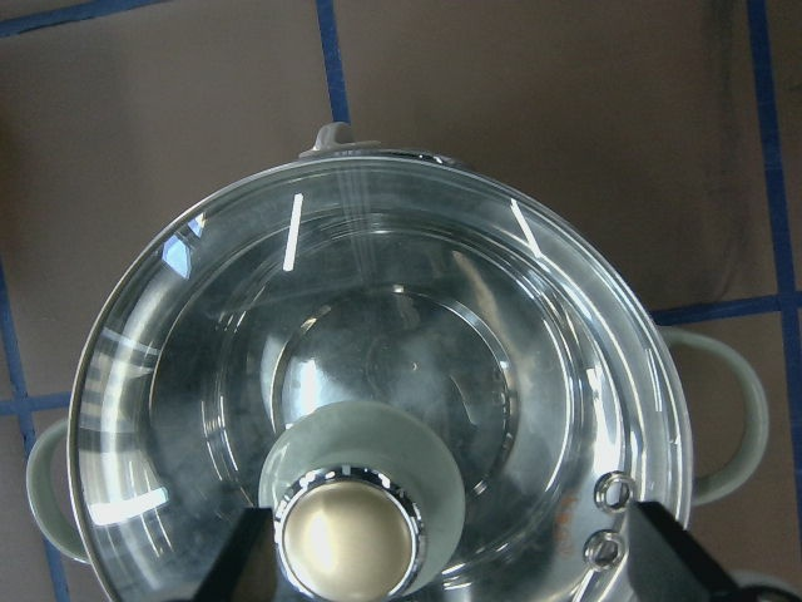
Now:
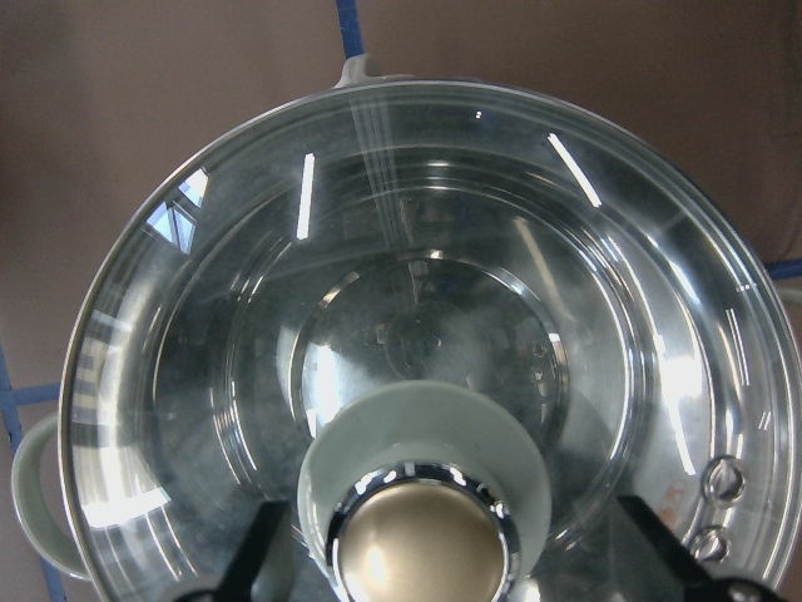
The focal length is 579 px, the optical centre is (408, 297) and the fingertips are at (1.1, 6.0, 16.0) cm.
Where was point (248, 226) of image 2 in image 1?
[242, 258]
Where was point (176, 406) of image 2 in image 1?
[171, 417]
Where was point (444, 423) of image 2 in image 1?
[378, 435]
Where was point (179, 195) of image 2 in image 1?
[181, 233]
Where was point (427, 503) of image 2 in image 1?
[358, 499]
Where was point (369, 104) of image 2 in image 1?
[336, 171]
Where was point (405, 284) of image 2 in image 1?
[375, 314]
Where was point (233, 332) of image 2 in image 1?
[224, 351]
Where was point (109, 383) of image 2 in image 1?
[112, 393]
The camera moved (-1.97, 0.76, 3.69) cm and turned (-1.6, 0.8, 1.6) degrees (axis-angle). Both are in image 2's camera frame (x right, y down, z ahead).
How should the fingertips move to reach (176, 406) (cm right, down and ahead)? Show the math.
In image 1: (171, 417)
Lens distortion: small, but the point shifts too little to triangulate reliably
Depth ≈ 22.2 cm
Right of the camera = (x - centre x) * depth / focal length = (176 - 408) * 22.2 / 579 = -8.9 cm
Down from the camera = (y - centre y) * depth / focal length = (406 - 297) * 22.2 / 579 = 4.2 cm
Offset = (right, down, depth) - fingertips = (-8.9, 4.2, 22.2) - (1.1, 6.0, 16.0) = (-10.0, -1.8, 6.2) cm
Would closing now pinch that exact spot? no
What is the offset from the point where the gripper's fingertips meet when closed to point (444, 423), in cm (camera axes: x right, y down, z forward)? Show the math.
In image 1: (378, 435)
Lens distortion: small
Corrected for the turn = (378, 435) rotated by (1.6, -0.8, -1.6) degrees = (374, 419)
Parallax in x = 374 - 444 = -70 px
Pixels from centre = 374 - 408 = -34 px
Depth = (focal length * move right - pixels from centre * move ahead) / parallax = (579 * (-1.97) - (-34) * 3.69) / (-70) = (-1140.63 - (-125.46)) / (-70) = -1015.17 / (-70) = 14.5 cm
Right of the camera = (x - centre x) * depth / focal length = (444 - 408) * 14.5 / 579 = 0.9 cm
Down from the camera = (y - centre y) * depth / focal length = (423 - 297) * 14.5 / 579 = 3.2 cm
Offset = (right, down, depth) - fingertips = (0.9, 3.2, 14.5) - (1.1, 6.0, 16.0) = (-0.2, -2.8, -1.5) cm
Would closing now pinch that exact spot? no
